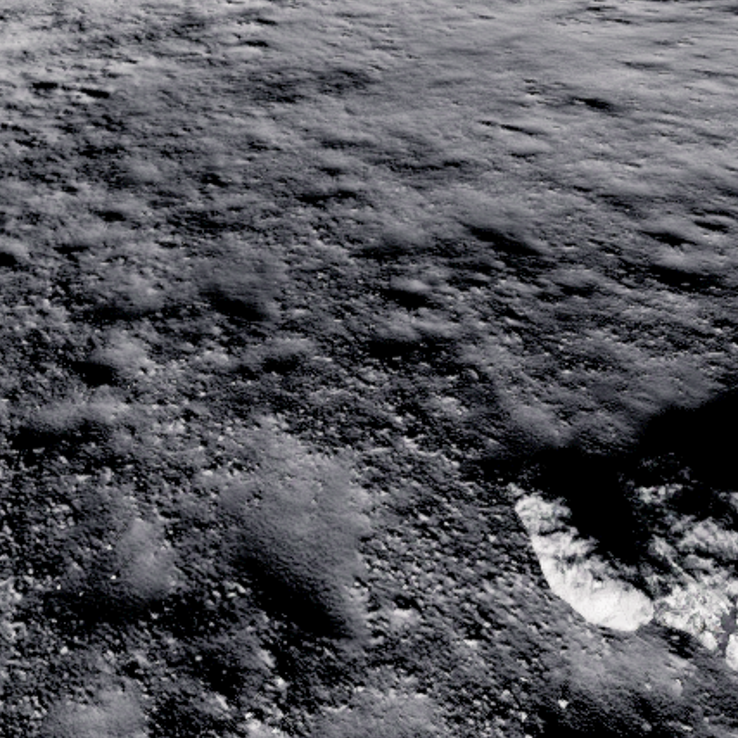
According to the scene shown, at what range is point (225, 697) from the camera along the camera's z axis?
4.40m

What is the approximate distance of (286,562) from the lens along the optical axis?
5072 mm

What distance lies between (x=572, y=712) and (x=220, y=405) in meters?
4.35

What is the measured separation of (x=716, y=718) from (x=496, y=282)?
5.15 m

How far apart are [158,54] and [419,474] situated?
53.7ft

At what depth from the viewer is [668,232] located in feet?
27.3

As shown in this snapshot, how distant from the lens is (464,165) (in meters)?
10.2

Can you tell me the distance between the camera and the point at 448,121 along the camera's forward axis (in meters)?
11.4

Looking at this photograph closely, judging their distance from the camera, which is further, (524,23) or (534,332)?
(524,23)

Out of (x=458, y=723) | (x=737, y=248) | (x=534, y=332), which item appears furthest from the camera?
(x=737, y=248)

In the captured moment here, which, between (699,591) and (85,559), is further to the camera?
(85,559)

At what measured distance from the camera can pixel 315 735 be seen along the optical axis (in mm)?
4200

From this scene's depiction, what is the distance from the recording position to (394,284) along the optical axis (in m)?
7.80

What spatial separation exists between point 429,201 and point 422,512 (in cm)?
586

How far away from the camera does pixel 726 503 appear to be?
497 centimetres

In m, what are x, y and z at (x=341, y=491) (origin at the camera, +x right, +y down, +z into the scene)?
(-0.27, 1.17, 5.51)

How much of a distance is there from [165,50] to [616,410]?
16894 millimetres

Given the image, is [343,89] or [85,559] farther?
[343,89]

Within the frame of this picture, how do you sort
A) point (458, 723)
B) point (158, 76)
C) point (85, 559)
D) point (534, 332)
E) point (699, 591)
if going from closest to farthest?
point (458, 723)
point (699, 591)
point (85, 559)
point (534, 332)
point (158, 76)

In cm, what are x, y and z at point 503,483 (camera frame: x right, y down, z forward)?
(130, 107, 547)

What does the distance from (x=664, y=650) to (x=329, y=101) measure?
40.3ft

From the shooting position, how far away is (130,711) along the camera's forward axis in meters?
4.37

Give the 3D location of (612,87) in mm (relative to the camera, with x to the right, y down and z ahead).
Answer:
(5501, -6388, 12036)
